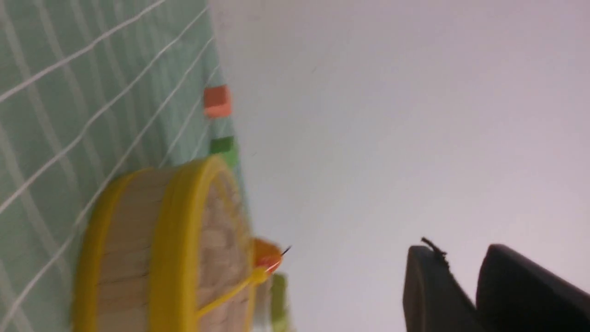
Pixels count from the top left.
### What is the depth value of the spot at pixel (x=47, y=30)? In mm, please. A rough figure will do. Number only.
271

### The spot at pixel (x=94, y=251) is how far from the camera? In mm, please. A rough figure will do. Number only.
288

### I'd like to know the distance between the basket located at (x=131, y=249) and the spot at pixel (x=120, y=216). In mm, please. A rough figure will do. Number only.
28

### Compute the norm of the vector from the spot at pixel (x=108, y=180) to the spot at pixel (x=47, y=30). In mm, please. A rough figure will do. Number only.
120

